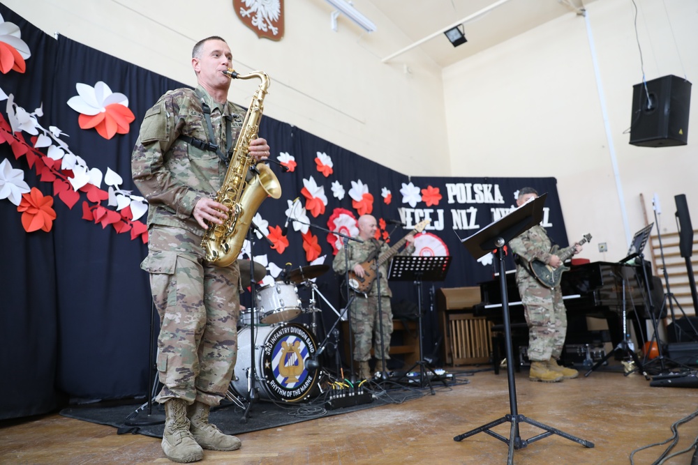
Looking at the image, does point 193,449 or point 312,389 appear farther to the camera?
point 312,389

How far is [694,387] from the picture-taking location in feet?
12.6

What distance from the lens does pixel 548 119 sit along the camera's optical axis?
28.7ft

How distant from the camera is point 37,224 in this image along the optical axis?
3.53 meters

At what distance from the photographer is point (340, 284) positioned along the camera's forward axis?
6070 millimetres

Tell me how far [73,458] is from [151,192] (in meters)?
1.30

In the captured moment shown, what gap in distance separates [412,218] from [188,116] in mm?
5639

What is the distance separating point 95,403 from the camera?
12.5ft

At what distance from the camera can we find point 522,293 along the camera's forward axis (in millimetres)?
4988

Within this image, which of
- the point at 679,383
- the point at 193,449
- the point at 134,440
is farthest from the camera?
the point at 679,383

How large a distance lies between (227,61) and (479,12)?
21.7 feet

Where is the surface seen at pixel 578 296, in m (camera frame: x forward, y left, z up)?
(4.95, -2.34, -0.66)

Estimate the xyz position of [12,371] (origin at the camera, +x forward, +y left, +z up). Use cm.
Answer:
(322, 224, -92)

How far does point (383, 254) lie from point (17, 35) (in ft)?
12.4

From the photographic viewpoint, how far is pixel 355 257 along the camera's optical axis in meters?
5.57

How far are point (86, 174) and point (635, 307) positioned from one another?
588 centimetres

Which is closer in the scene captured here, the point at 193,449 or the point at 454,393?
the point at 193,449

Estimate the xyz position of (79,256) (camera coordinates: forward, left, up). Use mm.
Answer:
(3814, 2117, -187)

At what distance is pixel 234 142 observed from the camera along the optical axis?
2.65m

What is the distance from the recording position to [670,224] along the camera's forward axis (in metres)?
7.41

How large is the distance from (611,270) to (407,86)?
17.8 feet

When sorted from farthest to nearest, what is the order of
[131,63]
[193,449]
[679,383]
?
[131,63], [679,383], [193,449]

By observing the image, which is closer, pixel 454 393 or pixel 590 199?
pixel 454 393
